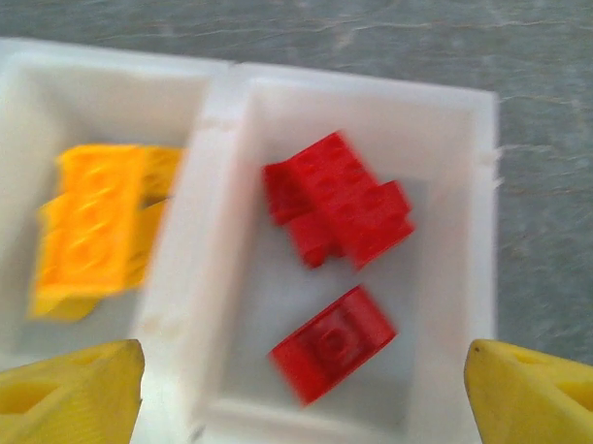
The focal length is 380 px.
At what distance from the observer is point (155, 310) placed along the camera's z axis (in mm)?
141

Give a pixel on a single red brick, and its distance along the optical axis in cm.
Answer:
(332, 343), 18.8 cm

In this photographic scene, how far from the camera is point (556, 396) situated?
0.064 metres

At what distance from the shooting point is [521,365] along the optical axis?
2.93 inches

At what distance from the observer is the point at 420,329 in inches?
7.92

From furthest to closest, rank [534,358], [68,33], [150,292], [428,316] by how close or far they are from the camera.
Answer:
[68,33] > [428,316] > [150,292] > [534,358]

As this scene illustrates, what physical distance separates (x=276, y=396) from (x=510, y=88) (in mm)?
252

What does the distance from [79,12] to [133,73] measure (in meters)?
0.185

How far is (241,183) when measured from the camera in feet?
0.596

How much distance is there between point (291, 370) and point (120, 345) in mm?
113

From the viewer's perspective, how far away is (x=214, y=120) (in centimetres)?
16.8

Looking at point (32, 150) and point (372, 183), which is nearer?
point (372, 183)

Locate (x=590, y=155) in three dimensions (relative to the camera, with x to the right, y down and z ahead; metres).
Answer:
(0.189, -0.043, 0.238)

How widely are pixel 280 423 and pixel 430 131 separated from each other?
0.164 meters

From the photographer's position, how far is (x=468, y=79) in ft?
0.860

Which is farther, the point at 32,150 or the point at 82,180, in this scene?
the point at 32,150

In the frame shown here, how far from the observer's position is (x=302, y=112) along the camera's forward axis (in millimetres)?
187

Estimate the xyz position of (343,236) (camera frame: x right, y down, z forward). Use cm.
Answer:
(2.2, 0.6, 17.6)
